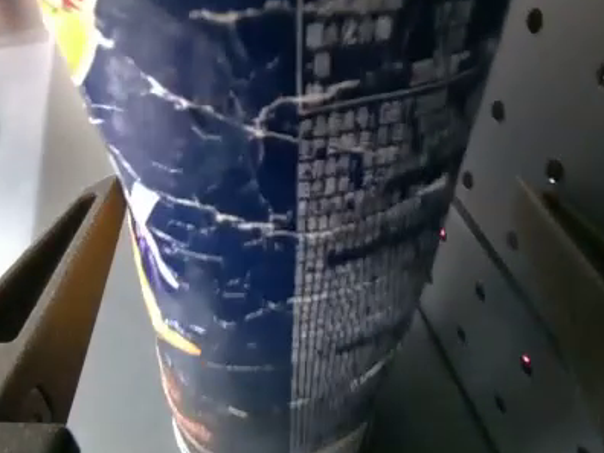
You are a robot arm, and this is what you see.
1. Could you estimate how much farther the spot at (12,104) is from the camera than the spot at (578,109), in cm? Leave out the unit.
17.2
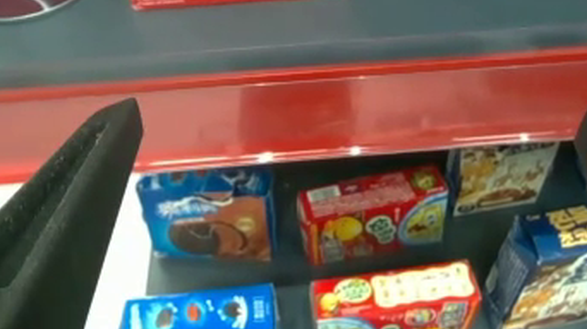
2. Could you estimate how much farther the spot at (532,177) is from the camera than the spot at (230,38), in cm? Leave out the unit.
29.1
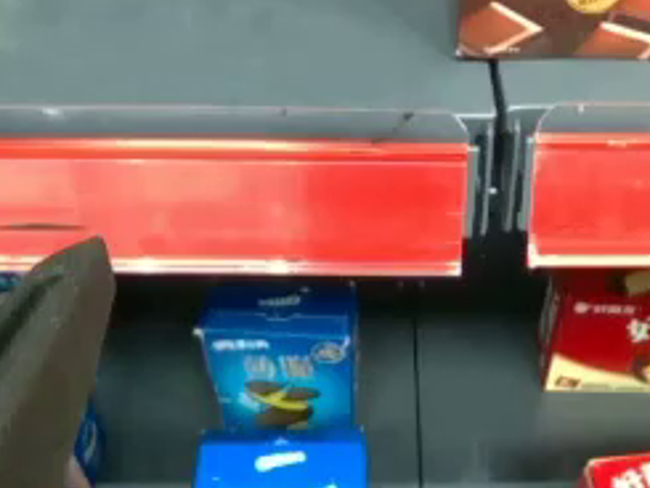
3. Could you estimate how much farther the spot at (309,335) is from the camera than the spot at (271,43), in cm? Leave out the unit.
25.4
